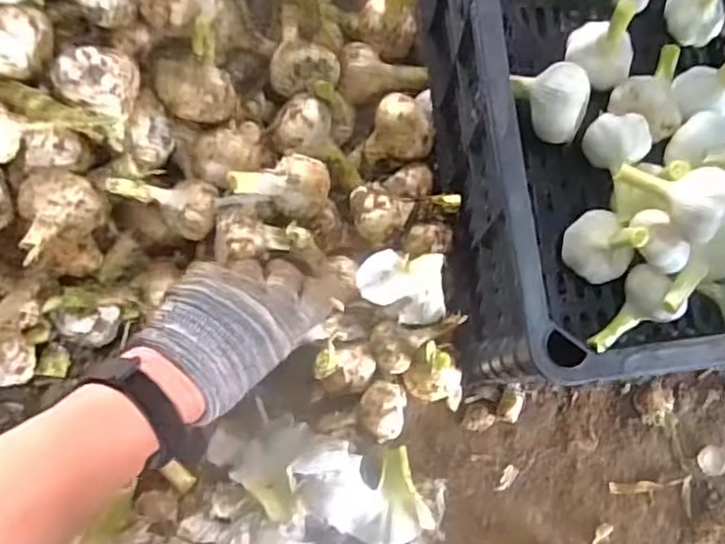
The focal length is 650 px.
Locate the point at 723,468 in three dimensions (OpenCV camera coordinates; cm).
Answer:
(33.4, 18.2, 54.5)

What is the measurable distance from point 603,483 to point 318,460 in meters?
0.255

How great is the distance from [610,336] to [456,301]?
137 millimetres

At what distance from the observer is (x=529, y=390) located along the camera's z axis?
0.561 meters

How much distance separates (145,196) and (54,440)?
0.206m

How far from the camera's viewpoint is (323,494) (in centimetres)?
50.2

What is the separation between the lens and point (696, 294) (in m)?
0.550

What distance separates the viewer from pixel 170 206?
0.508 metres

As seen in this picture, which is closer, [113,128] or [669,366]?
[669,366]

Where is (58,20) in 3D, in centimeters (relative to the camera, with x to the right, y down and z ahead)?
(-20.6, -17.2, 50.6)

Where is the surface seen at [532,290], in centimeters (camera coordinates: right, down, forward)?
(9.4, 1.0, 34.7)

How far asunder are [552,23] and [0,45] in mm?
425

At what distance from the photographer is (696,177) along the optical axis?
453 millimetres

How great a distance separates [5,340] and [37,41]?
0.693 feet

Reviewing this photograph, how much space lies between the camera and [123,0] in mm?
480

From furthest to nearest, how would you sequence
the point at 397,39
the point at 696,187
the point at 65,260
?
the point at 397,39 > the point at 65,260 > the point at 696,187

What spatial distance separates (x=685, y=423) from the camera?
0.558 meters

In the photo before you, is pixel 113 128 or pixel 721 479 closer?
pixel 113 128

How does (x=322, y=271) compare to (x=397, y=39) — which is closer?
(x=322, y=271)

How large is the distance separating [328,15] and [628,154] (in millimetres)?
290

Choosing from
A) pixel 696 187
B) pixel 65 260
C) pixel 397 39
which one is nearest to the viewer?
pixel 696 187

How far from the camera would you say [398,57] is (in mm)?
606

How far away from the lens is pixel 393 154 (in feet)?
1.868
